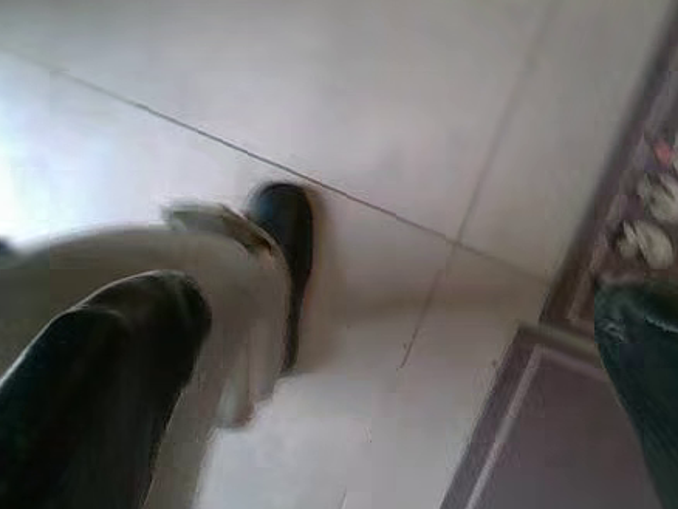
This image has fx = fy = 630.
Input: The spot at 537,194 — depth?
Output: approx. 62.9 cm
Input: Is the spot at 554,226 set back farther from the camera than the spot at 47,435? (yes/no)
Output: yes
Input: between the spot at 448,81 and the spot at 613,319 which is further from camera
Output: the spot at 448,81
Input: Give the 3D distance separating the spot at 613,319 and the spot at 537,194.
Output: approx. 56.3 cm
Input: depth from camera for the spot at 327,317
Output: approx. 63.9 cm
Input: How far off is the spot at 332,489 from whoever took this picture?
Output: approx. 66.4 cm
